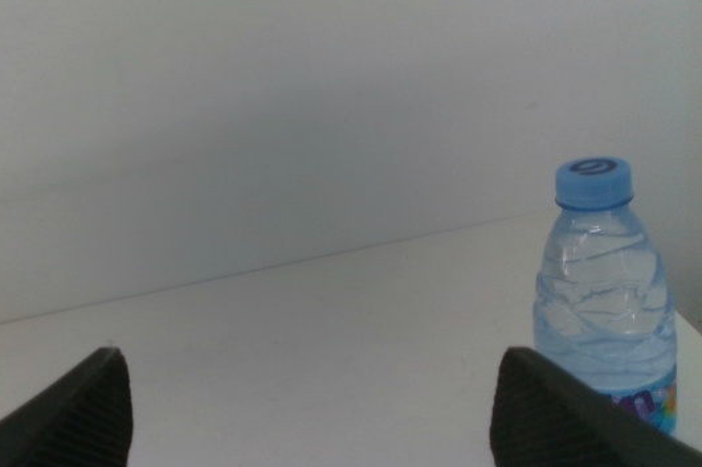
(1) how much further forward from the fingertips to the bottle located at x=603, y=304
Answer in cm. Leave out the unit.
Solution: 15.0
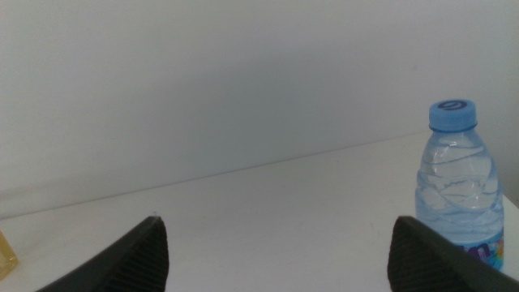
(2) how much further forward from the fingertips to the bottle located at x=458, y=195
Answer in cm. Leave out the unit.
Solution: 14.8
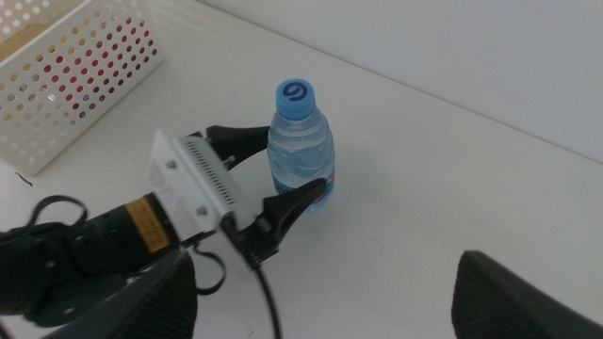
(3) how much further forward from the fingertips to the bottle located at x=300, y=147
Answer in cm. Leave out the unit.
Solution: 24.2
